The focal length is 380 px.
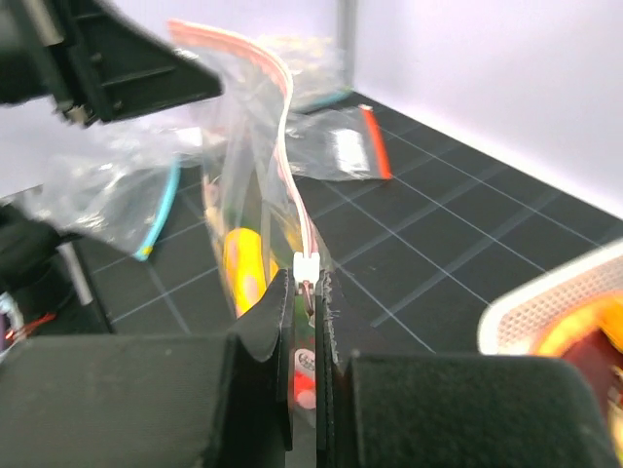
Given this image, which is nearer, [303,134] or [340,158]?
[340,158]

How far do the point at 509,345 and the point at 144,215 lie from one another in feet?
1.808

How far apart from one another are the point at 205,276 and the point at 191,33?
1.158 ft

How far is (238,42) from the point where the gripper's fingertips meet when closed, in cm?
16.6

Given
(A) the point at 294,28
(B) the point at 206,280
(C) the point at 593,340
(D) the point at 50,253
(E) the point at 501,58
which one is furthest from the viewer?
(A) the point at 294,28

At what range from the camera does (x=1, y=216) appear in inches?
16.31

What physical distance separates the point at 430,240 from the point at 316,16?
589mm

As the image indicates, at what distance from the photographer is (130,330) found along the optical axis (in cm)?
47.5

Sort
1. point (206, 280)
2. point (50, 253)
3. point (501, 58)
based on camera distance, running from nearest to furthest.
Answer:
point (50, 253) → point (206, 280) → point (501, 58)

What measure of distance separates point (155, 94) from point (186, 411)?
10.66 inches

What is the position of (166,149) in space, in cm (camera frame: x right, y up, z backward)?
(-24.4, 14.0, -63.3)

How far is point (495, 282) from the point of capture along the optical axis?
20.06 inches

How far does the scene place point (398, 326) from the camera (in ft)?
1.536

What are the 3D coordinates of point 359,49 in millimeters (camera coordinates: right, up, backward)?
(112, 444, -914)

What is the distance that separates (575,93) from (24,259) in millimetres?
786

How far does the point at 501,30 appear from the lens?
63.3 cm

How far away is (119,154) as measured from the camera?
2.008 ft

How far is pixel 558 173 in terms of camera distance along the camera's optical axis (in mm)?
656

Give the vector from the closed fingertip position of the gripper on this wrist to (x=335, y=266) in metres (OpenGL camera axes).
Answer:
(0.034, -0.029, -0.389)

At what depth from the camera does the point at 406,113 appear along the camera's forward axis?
85.4cm

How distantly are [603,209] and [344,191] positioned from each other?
0.418m

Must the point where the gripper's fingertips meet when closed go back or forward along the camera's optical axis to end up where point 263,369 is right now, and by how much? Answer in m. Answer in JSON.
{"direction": "back", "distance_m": 0.092}

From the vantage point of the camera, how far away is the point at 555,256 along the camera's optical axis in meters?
0.539

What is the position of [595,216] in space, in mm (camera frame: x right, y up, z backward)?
(444, 26, -594)

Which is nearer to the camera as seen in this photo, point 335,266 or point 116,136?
point 335,266

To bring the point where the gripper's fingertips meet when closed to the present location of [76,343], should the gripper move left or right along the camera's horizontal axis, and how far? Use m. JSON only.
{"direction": "left", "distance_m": 0.018}

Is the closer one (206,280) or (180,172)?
(206,280)
